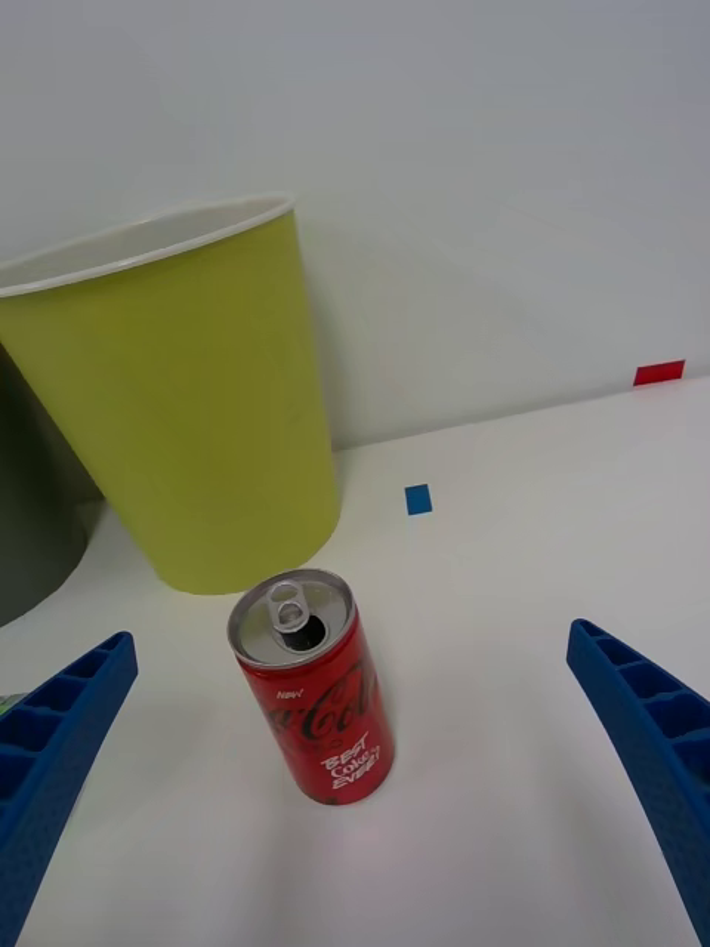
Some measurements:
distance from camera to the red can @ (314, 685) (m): 0.219
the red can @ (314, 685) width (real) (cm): 4.8
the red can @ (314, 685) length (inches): 4.4
